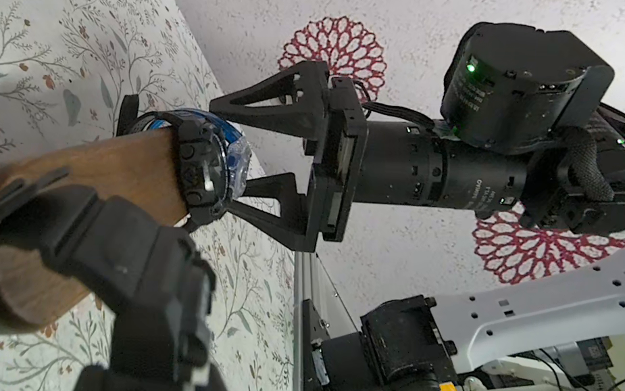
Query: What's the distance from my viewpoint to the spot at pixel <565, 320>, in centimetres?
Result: 56.0
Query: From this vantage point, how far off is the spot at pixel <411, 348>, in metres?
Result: 0.581
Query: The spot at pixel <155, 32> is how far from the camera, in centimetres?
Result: 48.0
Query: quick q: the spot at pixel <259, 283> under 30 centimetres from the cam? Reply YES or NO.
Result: NO
